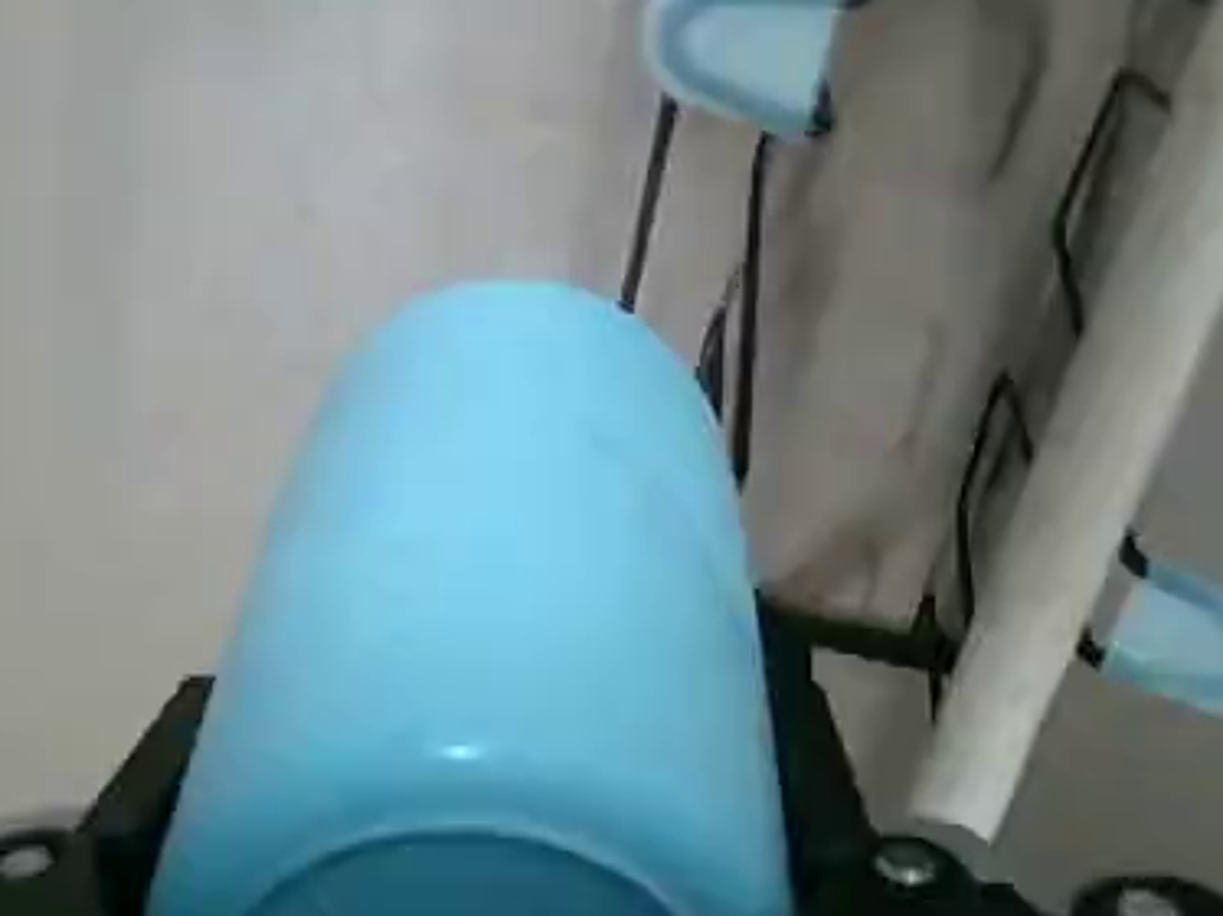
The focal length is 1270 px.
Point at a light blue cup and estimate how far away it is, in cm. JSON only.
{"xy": [479, 839], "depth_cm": 9.5}
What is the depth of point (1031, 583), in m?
0.168
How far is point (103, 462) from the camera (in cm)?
37.9
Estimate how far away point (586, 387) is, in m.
0.145
